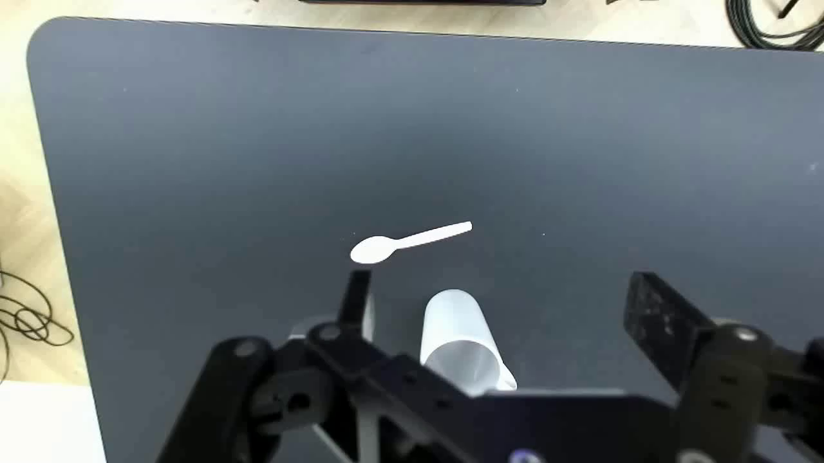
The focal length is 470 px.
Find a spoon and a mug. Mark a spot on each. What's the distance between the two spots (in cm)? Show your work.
Spoon: pixel (409, 241), depth ≈ 56.5 cm
Mug: pixel (454, 325), depth ≈ 48.8 cm
Gap across the image ≈ 9.8 cm
Depth gap = 56.5 − 48.8 = 7.7 cm
Total distance = √(gap across the image² + depth gap²) = √(9.8² + 7.7²) = 12.5 cm
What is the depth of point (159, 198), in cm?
55.5
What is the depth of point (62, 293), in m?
1.42
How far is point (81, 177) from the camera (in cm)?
54.9
